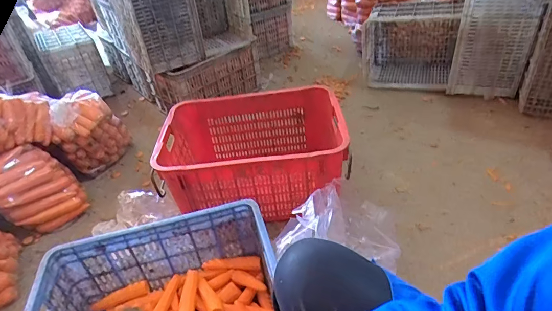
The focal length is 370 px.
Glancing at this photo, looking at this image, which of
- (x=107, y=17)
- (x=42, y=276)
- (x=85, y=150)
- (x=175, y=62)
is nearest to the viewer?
(x=42, y=276)

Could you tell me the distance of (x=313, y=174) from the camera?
1.14 meters

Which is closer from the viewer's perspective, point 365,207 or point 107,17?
point 365,207

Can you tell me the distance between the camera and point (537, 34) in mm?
1352

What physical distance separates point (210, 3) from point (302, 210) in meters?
1.90

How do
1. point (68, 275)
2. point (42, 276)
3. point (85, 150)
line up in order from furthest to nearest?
point (85, 150) → point (68, 275) → point (42, 276)

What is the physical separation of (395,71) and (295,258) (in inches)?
82.94

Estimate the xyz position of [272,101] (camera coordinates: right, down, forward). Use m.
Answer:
(-0.013, -0.216, 1.483)

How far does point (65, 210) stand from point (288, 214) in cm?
85.6

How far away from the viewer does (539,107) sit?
1612 millimetres

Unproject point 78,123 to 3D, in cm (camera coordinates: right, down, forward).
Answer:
(-81.1, -13.1, 152.3)

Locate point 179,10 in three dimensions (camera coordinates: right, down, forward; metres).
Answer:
(-0.481, -0.717, 1.841)

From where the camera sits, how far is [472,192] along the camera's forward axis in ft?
4.47

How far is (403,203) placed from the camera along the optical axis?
1.28 meters

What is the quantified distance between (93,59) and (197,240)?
6.166 ft

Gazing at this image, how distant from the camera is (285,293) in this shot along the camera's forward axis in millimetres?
497

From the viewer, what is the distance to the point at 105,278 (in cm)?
101.2

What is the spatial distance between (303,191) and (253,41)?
1454 millimetres

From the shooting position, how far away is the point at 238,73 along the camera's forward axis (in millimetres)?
2194

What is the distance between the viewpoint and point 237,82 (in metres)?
2.19

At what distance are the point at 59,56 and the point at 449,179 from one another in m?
2.28

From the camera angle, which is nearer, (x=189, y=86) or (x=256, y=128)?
(x=256, y=128)

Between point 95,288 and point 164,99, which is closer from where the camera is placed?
point 95,288
